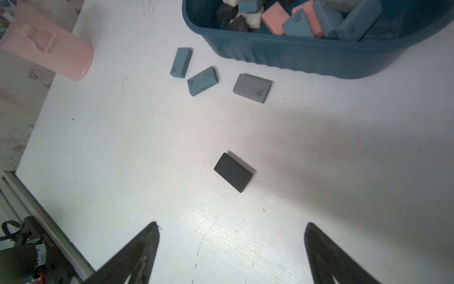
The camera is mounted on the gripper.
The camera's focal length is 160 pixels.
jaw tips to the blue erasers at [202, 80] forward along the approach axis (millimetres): 182
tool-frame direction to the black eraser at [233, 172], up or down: down
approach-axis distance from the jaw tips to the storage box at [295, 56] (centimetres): 11.5
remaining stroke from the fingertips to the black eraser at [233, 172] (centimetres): 9.5
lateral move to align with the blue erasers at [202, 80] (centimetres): 3.9 left
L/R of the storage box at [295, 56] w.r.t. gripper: right
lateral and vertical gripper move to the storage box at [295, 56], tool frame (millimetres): 65 right, then 87 up
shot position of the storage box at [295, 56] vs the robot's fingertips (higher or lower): higher
